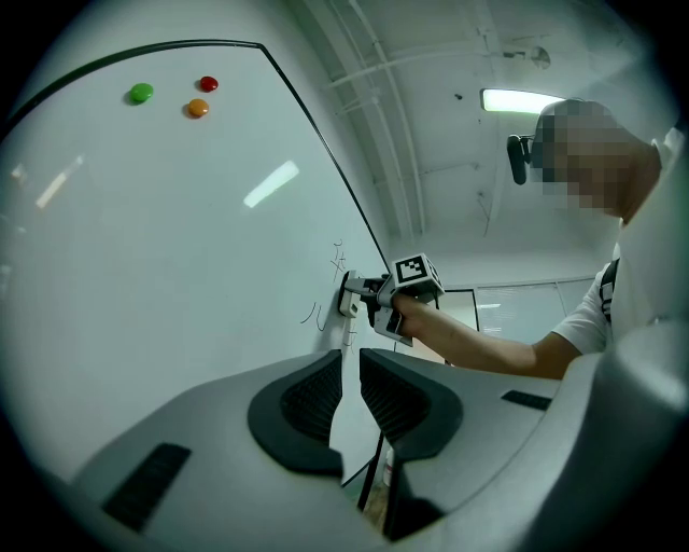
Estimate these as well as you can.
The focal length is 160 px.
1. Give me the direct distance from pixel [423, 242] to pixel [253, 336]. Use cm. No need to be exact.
It's about 260 centimetres.
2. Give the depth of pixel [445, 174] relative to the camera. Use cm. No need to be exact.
Somewhere near 168 centimetres.
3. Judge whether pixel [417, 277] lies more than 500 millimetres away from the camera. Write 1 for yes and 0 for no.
0
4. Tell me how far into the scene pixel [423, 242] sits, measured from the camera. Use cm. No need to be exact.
Estimated at 234 centimetres.
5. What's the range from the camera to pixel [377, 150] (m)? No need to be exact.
Approximately 1.63 metres.
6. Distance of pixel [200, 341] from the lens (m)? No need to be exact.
0.13 metres.
